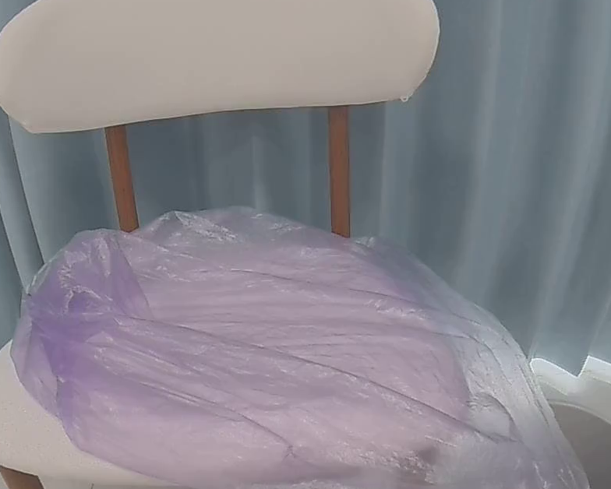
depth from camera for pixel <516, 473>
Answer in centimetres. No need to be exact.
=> Pixel <516, 473> sits about 19 cm away.
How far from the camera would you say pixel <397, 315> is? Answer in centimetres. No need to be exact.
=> That's 32 cm.
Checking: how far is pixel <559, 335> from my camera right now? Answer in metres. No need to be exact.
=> Roughly 0.90 m from the viewpoint.
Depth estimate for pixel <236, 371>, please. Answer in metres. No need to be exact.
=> Maybe 0.26 m.
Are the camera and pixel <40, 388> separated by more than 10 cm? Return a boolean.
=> true
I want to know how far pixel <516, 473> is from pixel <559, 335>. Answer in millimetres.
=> Around 882 mm, point to point.
